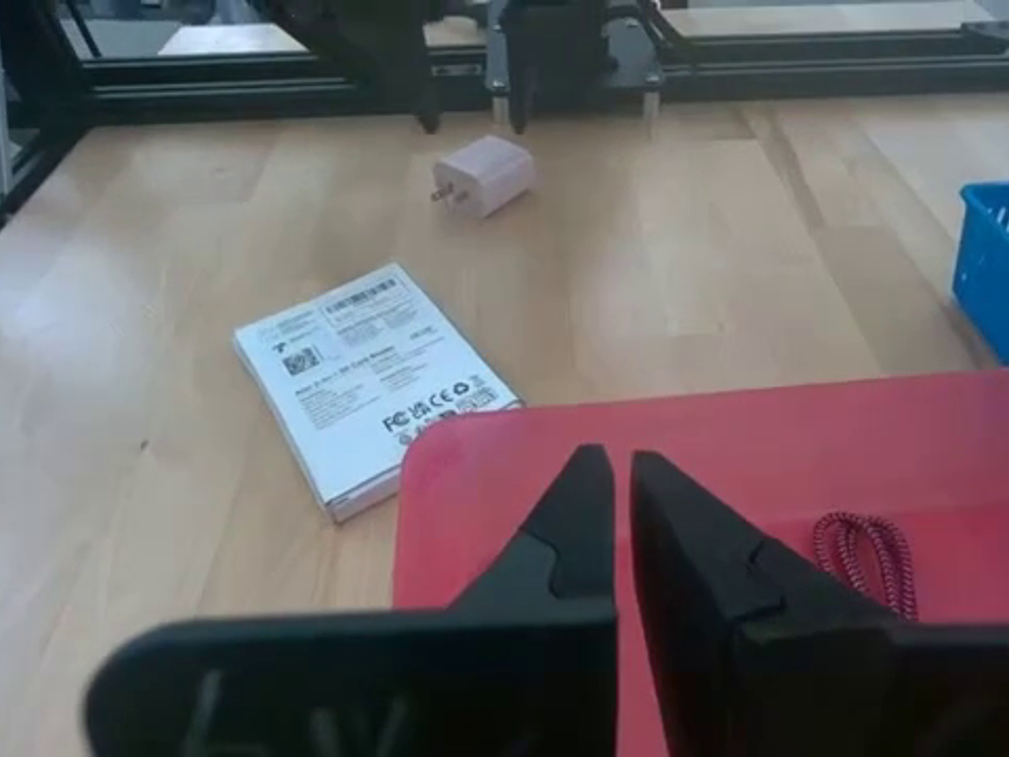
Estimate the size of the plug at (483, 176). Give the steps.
True span ≈ 6.0 cm
Edges: (441, 198), (531, 153)
Apparent span = √((531 − 441)² + (198 − 153)²) = 101 px
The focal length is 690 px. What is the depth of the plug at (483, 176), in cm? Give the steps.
Distance from the camera = focal length × true span / apparent span = 690 × 6.0 / 101 = 41.0 cm
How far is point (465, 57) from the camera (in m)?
0.506
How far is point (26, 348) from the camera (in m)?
0.327
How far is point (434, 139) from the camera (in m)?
0.465
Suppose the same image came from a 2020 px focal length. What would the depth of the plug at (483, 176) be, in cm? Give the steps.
Distance from the camera = focal length × true span / apparent span = 2020 × 6.0 / 101 = 120.0 cm
